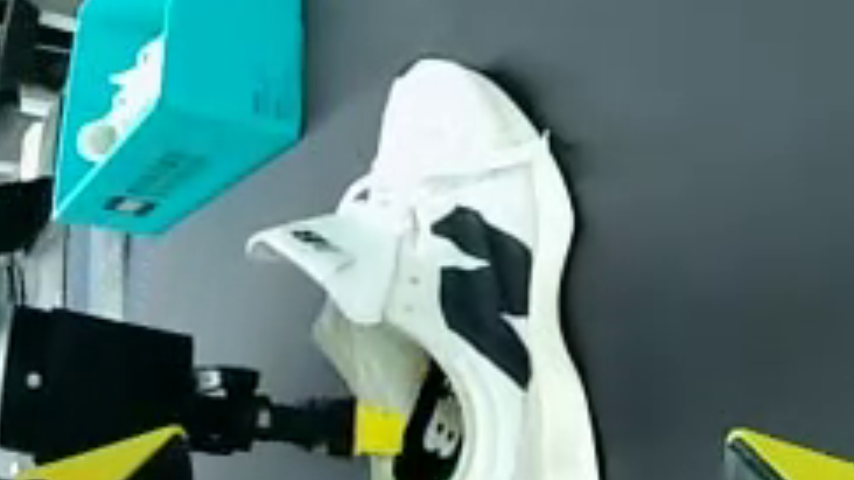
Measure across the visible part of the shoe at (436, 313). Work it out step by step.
Physical size ≈ 13.9 cm
Edge pixels: (325, 357), (566, 263)
Apparent size = √((566 - 325)² + (357 - 263)²) = 259 px
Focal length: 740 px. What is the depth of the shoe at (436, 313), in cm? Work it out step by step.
Distance = focal length × physical size / apparent size = 740 × 13.9 / 259 = 39.7 cm
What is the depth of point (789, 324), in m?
0.307
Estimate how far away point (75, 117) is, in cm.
83.4
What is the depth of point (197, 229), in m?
0.786
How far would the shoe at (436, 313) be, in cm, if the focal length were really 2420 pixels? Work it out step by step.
Distance = focal length × physical size / apparent size = 2420 × 13.9 / 259 = 129.9 cm
